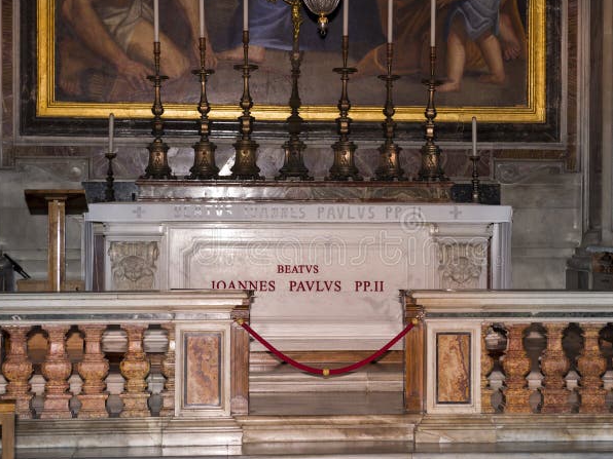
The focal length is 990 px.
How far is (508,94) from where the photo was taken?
1046 cm

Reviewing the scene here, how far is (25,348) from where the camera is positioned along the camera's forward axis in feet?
18.4

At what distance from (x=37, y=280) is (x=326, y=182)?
292 cm

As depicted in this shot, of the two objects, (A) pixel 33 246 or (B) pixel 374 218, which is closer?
(B) pixel 374 218

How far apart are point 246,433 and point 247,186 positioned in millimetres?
2525

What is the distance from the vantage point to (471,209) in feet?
24.4

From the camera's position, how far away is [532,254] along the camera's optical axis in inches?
411

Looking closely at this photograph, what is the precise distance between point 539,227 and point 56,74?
530cm

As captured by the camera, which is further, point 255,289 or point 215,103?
point 215,103

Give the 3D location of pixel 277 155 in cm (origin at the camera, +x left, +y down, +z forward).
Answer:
(31, -77, 1033)

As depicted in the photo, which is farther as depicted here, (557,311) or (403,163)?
(403,163)

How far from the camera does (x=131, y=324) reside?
5.64 meters

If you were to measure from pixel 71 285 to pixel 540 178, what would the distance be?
197 inches

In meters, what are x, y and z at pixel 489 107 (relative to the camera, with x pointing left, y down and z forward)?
(-1.95, -1.31, 10.44)

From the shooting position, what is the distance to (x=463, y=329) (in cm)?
570

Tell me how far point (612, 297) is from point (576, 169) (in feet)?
16.2

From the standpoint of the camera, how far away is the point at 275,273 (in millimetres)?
7347

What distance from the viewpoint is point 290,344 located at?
23.8 feet

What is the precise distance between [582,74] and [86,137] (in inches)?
206

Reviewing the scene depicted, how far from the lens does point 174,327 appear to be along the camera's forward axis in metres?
5.64

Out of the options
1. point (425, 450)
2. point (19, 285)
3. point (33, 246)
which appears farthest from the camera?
point (33, 246)

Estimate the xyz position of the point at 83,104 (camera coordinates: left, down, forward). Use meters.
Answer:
(2.29, -1.29, 10.27)

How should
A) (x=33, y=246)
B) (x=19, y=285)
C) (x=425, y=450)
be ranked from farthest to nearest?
(x=33, y=246) > (x=19, y=285) > (x=425, y=450)
